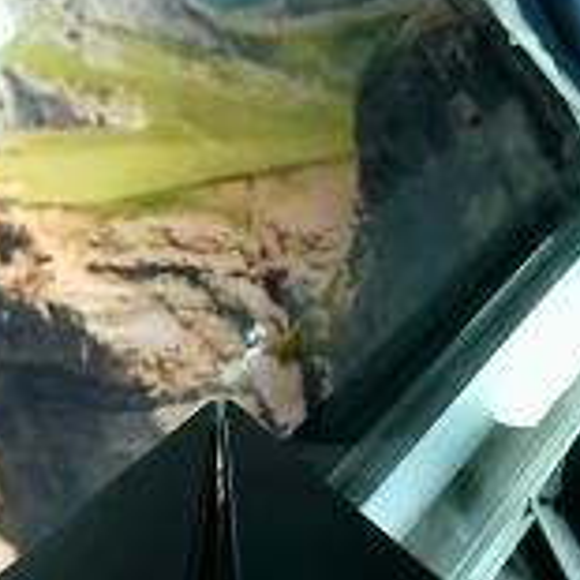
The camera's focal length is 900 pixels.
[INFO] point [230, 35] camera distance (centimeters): 60.1
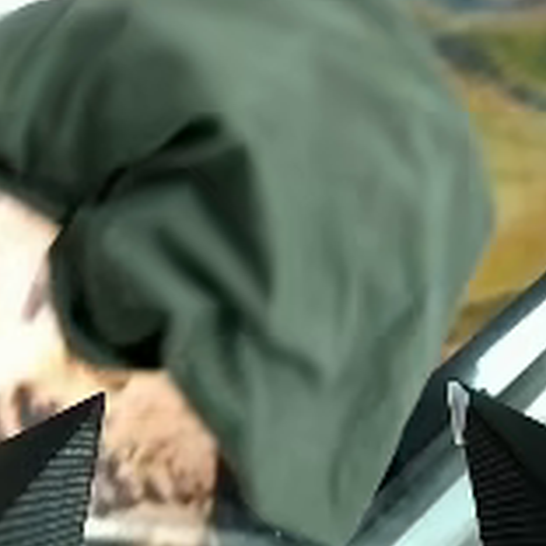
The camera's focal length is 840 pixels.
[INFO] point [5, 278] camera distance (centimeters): 39.7
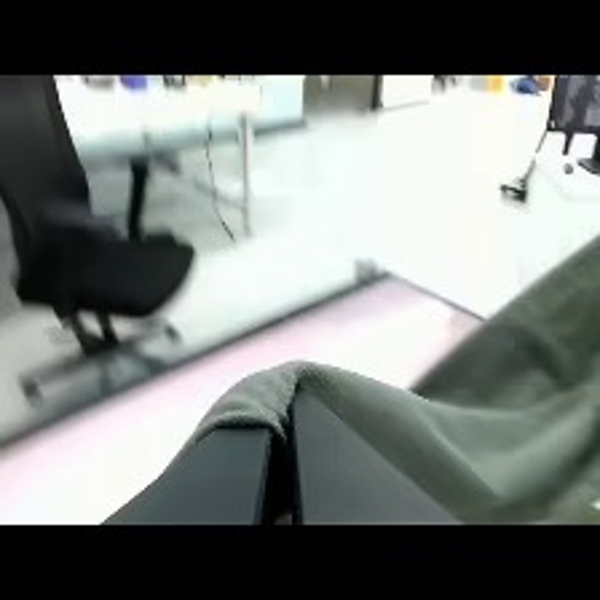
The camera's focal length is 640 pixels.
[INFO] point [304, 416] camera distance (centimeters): 14.7
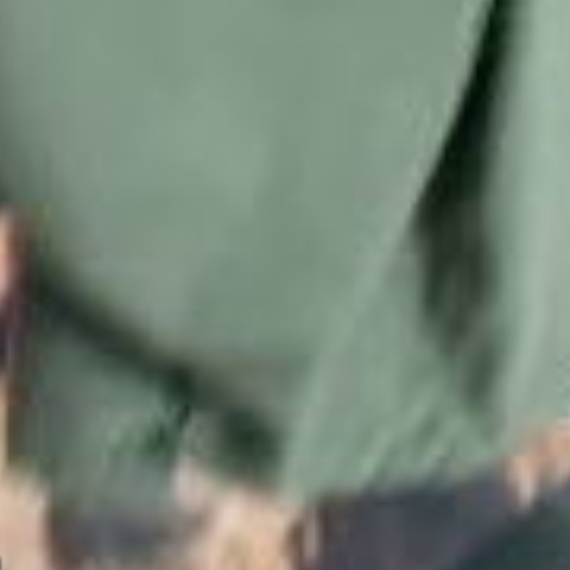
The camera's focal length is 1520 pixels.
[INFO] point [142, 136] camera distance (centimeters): 27.1
